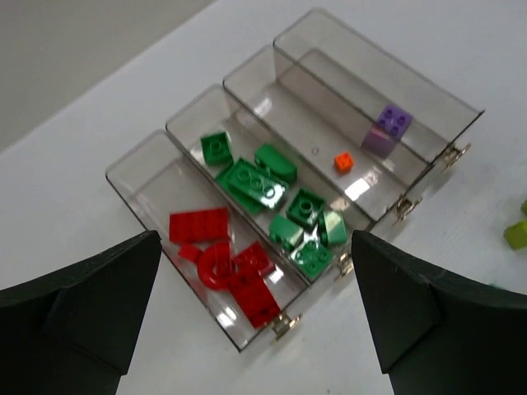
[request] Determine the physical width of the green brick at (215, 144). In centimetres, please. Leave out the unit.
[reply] 3.0
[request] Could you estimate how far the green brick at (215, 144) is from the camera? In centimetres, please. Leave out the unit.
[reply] 37.2
